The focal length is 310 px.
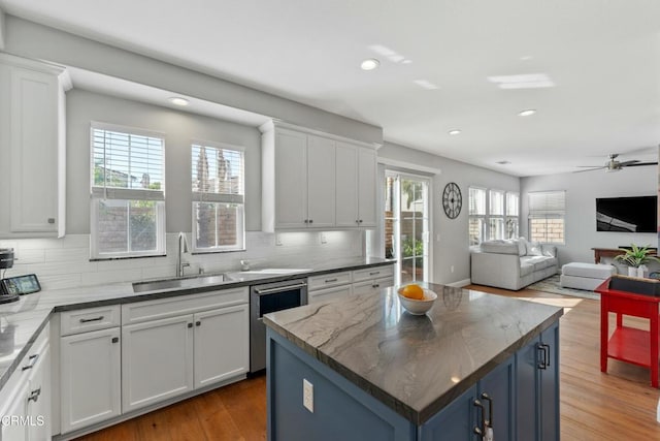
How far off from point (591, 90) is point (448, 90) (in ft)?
4.43

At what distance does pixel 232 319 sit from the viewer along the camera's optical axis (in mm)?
2596

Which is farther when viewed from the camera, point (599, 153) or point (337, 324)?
point (599, 153)

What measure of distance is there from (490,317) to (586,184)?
319 inches

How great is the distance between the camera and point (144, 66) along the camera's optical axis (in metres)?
2.36

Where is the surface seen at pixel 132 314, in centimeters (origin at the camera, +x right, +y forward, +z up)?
(-137, 214, -65)

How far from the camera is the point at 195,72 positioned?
2.60m

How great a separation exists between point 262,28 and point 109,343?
2.31 meters

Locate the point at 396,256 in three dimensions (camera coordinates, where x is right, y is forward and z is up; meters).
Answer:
(1.07, 4.98, -0.58)

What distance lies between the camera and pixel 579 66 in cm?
250

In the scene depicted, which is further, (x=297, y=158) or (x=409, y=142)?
(x=409, y=142)

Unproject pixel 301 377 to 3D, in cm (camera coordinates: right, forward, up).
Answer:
(-13, 137, -69)

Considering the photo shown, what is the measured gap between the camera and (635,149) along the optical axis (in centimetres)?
524

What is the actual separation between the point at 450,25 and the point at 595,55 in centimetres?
127

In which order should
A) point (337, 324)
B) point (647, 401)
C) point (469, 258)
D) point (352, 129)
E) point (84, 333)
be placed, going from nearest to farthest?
1. point (337, 324)
2. point (84, 333)
3. point (647, 401)
4. point (352, 129)
5. point (469, 258)

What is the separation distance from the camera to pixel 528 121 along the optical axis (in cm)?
387

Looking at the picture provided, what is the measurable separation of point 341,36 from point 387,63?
20.4 inches

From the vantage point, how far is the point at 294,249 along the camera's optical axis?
3652 millimetres

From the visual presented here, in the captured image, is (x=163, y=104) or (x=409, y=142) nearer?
(x=163, y=104)

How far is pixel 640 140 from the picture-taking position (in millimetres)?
4730

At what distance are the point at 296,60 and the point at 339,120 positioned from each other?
1.31 m

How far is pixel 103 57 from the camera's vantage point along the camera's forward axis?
220 centimetres

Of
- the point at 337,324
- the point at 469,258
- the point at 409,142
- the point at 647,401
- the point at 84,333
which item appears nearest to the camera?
the point at 337,324
